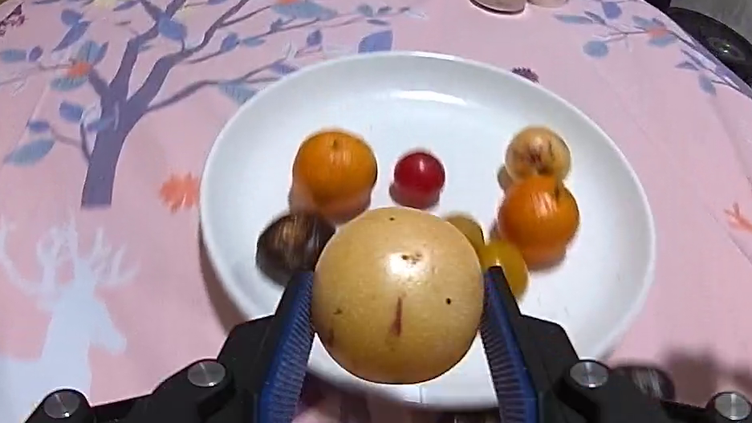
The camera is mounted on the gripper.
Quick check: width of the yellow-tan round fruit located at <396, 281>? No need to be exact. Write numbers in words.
four centimetres

